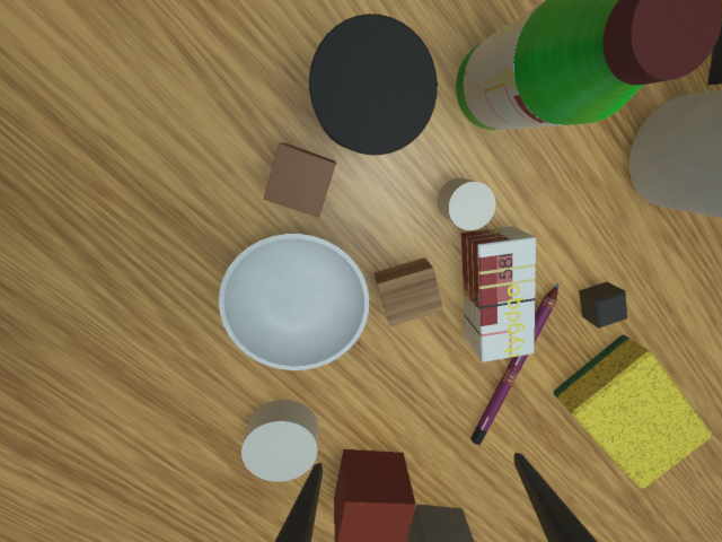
Tell me the distance from the camera to the pen at x=512, y=370.
=> 29.9 cm
What distance separates the cap at x=281, y=440 from the camera?
=> 28.2 cm
What distance separates pixel x=364, y=23 from the camera?
=> 15.5 cm
Camera distance of the cylinder at x=466, y=203?
=> 23.8 cm
How distant is the block at x=408, y=291 from the cylinder at x=466, y=203?
=> 6.6 cm
How far into the scene is the block at x=408, y=291, counting from the camera?
=> 25.6 cm
Not the pixel distance, the real one: how far is the pen at x=512, y=370 from the cap at x=281, y=440?
=> 17.7 cm
